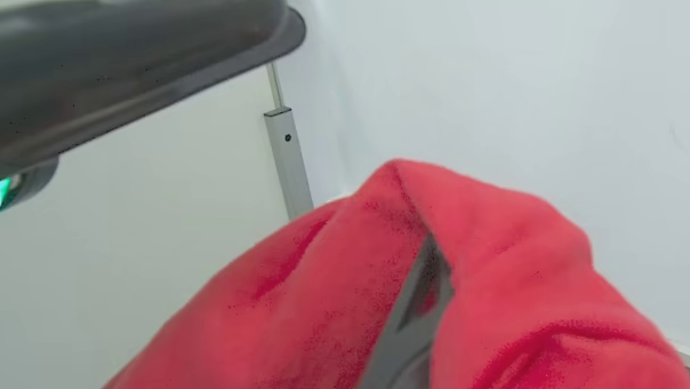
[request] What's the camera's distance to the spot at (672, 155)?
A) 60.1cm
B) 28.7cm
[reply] A
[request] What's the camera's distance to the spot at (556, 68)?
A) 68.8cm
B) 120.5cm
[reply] A
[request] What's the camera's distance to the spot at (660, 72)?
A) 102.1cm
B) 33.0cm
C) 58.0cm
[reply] C
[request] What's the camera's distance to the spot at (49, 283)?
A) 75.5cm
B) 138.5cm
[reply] A
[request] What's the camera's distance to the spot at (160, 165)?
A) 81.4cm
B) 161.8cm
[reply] A
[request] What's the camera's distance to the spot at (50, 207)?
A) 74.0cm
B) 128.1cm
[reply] A
